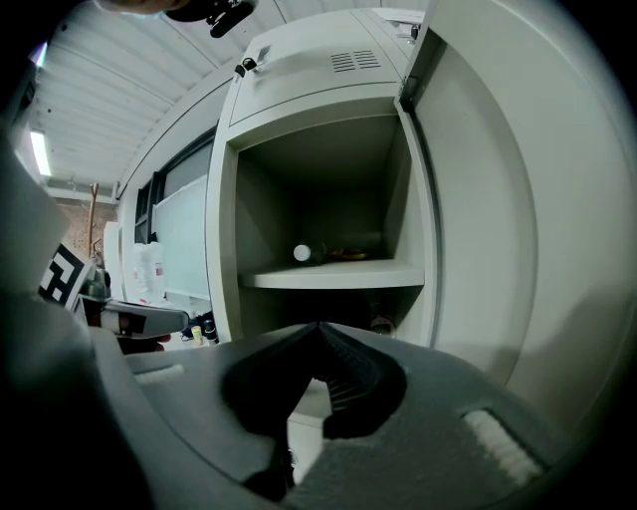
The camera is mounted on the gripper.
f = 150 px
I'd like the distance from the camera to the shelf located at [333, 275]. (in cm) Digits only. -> 19.6
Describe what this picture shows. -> A wide-angle view past a dark gripper shows an open, pale metal cabinet with a few small items inside, in a room with a white ceiling.
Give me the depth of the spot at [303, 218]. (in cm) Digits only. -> 52.7
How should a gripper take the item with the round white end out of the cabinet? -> Reach in through the open door, grip it gently around its sides, and lift it clear of the shelf before pulling it out.
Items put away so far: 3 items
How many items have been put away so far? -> 3 items
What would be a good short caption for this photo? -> Gripper facing an open metal cabinet
